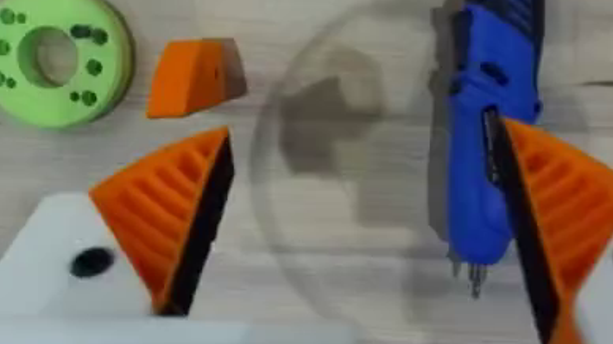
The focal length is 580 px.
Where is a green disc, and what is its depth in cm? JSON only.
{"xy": [45, 8], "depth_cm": 35.1}
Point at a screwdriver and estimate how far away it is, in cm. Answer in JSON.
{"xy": [496, 24], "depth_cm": 33.1}
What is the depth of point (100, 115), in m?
0.372
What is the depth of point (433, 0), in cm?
36.6
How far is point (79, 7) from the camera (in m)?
0.351
